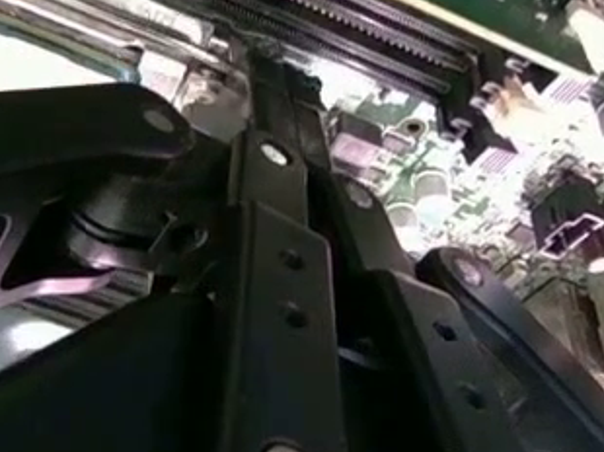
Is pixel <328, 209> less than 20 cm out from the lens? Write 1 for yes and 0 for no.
1
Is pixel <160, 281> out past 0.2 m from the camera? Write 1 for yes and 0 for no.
0
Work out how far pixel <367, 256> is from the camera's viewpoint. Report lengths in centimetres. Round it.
Depth: 11 cm.
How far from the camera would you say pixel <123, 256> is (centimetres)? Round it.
Roughly 11 cm from the viewpoint.
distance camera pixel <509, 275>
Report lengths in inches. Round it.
The camera is 8 in from pixel <509, 275>.
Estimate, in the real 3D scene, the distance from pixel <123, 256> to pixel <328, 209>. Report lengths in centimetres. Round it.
Straight line: 3 cm.
